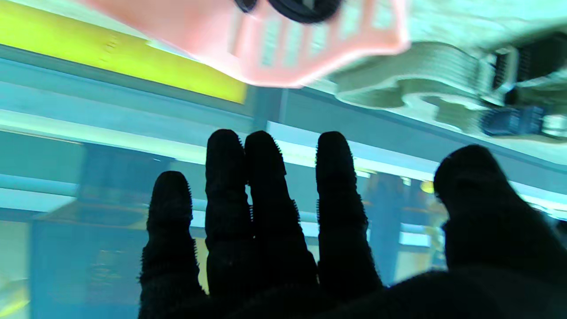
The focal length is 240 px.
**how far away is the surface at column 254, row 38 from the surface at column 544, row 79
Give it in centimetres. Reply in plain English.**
Taking depth into account, the surface at column 544, row 79 and the surface at column 254, row 38 are 23.3 cm apart.

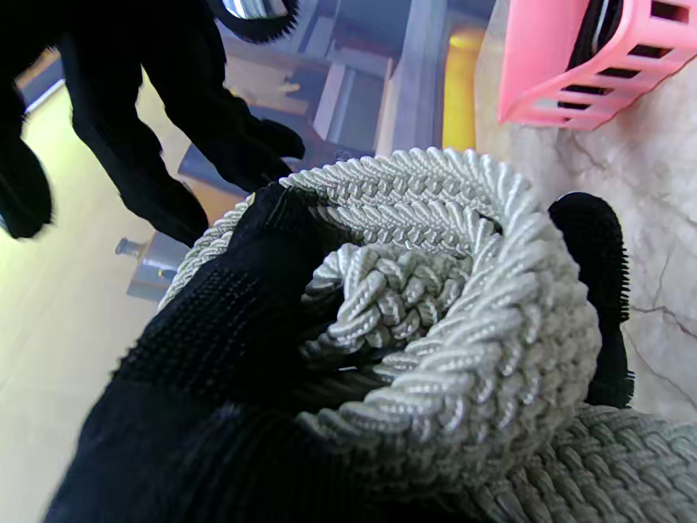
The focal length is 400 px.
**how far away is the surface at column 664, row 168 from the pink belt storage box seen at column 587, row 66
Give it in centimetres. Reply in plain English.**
Taking depth into account, the pink belt storage box seen at column 587, row 66 and the surface at column 664, row 168 are 7.7 cm apart.

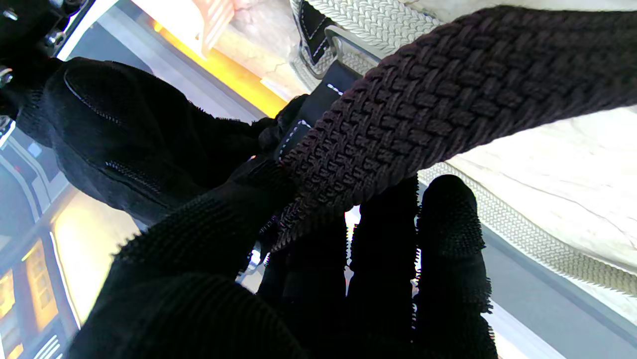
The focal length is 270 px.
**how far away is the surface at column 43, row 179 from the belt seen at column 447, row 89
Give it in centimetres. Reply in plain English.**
Taking depth into account, the belt seen at column 447, row 89 and the surface at column 43, row 179 are 104.7 cm apart.

